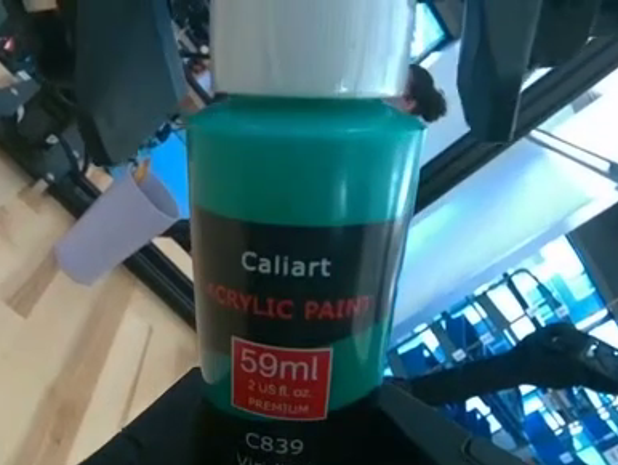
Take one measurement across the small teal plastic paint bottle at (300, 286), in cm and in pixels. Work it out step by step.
Physical size ≈ 3.0 cm
Edge pixels: (196, 286), (394, 286)
Apparent size = 394 - 196 = 198 px
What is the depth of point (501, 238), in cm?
398.8
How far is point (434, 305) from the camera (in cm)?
421.9
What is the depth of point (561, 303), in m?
4.389
